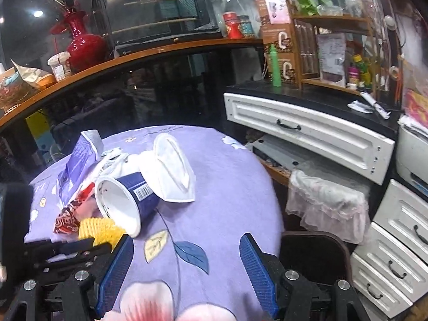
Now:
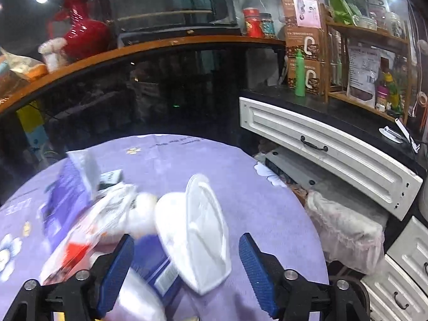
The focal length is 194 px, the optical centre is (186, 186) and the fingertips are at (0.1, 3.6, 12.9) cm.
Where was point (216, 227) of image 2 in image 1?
[180, 166]
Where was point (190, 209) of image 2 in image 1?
[158, 150]
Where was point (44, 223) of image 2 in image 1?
[60, 189]
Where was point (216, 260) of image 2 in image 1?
[180, 186]
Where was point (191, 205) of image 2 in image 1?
[159, 148]
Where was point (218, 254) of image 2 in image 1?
[181, 182]
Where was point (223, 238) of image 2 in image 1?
[186, 174]
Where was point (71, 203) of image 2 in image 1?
[82, 165]
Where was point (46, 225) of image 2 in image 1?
[61, 190]
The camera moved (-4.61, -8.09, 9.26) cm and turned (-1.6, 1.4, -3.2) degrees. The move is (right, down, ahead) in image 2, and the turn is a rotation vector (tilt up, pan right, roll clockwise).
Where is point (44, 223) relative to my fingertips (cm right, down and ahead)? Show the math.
Same point in image 1: (60, 189)
Lens distortion: too large to triangulate
Depth: about 24.8 cm
Right of the camera: about -22.9 cm
Down from the camera: about 6.1 cm
From the fingertips = (right, down, depth) - fingertips = (-22.9, 6.1, 24.8) - (0.1, 3.6, 12.9) = (-23.0, 2.5, 11.9) cm
Between the fingers? no
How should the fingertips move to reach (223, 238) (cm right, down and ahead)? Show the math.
Same point in image 1: (186, 174)
Lens distortion: small
Without the rotation = (186, 174) rotated by (1.6, -1.4, 3.2) degrees = (182, 168)
Disparity in y = 168 - 238 = -70 px
Pixels from centre = 168 - 186 = -18 px
Depth = (focal length * move down - pixels from centre * move ahead) / disparity = (194 * (-8.09) - (-18) * 9.26) / (-70) = (-1569.46 - (-166.68)) / (-70) = -1402.78 / (-70) = 20.0 cm
Right of the camera: about 4.0 cm
Down from the camera: about 5.6 cm
From the fingertips = (right, down, depth) - fingertips = (4.0, 5.6, 20.0) - (0.1, 3.6, 12.9) = (3.9, 2.0, 7.1) cm
Between the fingers? no
